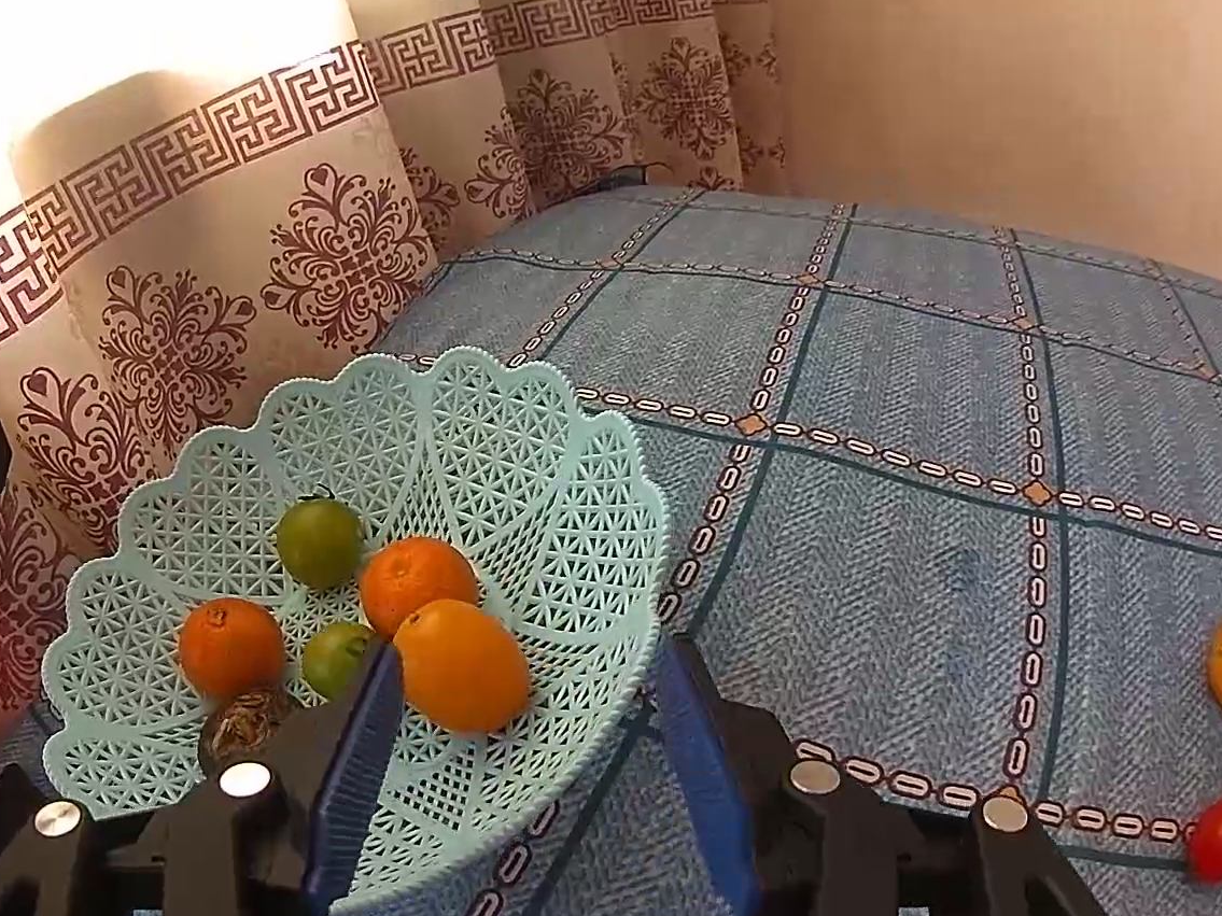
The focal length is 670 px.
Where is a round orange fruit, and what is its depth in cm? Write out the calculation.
Pixel: (418, 571)
Edges: (362, 603), (465, 558)
Span in the image = √((465 − 362)² + (603 − 558)²) = 112 px
True span ≈ 3.7 cm
Depth = focal length × true span ÷ span in the image = 670 × 3.7 ÷ 112 = 22.1 cm
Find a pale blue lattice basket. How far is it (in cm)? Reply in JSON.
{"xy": [478, 454], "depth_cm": 26.0}
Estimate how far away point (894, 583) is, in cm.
20.1
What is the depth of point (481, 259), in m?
0.444
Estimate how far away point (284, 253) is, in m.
0.401
